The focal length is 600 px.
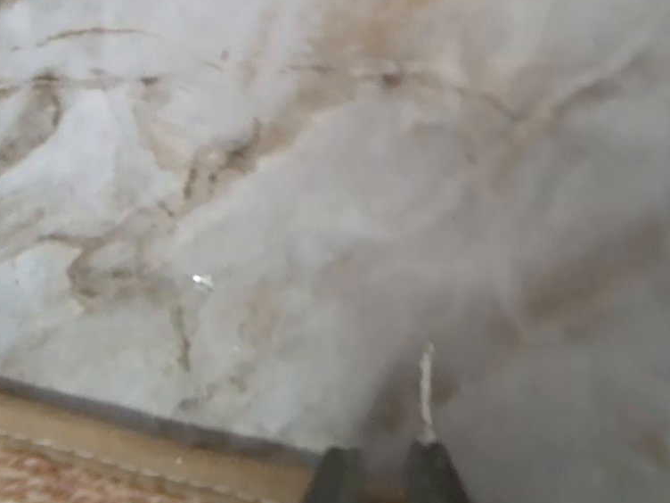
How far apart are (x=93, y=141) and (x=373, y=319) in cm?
6.2

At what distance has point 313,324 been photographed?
10.9cm

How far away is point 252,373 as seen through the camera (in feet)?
0.37

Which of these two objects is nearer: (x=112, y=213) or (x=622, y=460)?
(x=622, y=460)

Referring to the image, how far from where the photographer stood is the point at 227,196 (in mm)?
111

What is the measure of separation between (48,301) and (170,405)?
0.101 feet

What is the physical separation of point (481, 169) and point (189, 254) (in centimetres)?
5.5

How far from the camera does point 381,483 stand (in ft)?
0.35

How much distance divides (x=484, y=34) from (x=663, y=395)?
6.1 centimetres

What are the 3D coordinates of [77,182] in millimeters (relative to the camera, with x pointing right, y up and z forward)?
(-49, 13, 120)

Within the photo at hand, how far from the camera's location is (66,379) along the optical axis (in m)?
0.12

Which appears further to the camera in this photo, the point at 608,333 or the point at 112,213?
the point at 112,213

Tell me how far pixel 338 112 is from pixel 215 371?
0.158ft

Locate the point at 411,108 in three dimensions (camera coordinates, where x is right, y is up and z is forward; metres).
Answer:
(0.013, 0.023, 0.101)

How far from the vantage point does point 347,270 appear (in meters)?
0.11

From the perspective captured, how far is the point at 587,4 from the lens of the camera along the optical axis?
0.299 feet

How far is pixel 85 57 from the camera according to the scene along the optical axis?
0.12m

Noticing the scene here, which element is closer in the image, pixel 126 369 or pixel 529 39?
pixel 529 39

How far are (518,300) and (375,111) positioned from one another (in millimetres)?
38

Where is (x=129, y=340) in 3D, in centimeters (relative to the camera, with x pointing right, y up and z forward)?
(-3.7, -1.4, 11.9)

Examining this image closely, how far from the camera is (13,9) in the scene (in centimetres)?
12.1
